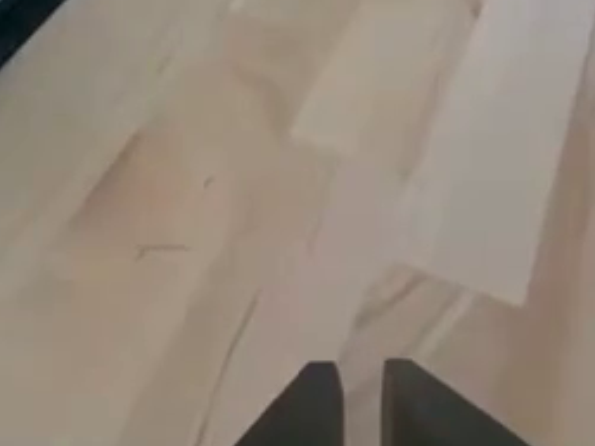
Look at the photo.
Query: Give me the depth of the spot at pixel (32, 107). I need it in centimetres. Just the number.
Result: 26.0
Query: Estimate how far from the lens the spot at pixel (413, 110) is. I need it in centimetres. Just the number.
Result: 28.0
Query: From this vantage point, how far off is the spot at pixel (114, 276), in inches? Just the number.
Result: 8.8
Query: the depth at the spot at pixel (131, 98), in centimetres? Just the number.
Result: 26.8
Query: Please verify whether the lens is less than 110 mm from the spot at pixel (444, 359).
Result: no
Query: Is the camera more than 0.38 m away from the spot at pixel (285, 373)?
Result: no
